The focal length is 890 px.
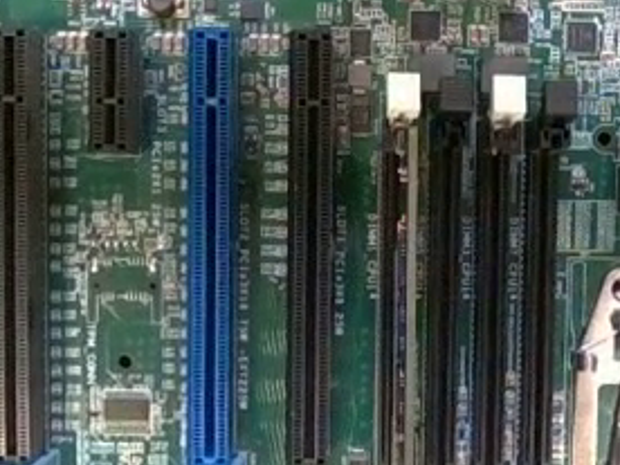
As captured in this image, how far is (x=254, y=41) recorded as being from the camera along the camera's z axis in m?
0.188

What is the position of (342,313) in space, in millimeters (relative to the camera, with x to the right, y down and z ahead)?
(7, 17, 191)

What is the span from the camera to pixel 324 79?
0.602 feet

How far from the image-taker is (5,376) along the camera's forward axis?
7.24 inches

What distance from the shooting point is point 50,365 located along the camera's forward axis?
194 millimetres

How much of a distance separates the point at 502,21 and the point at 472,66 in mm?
11

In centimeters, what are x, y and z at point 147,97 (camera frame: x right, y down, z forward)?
(-3.5, -2.9, 19.0)

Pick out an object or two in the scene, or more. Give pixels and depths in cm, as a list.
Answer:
- ram [405, 365]: 18.7 cm
- white latch [400, 93]: 17.1 cm

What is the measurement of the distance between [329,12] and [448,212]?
0.050 metres

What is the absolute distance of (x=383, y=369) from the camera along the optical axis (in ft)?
0.624

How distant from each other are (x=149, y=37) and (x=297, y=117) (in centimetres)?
3.7

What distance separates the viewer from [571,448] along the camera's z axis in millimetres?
190

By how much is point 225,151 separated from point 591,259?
0.082m

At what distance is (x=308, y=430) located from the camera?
188 mm

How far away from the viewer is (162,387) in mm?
192
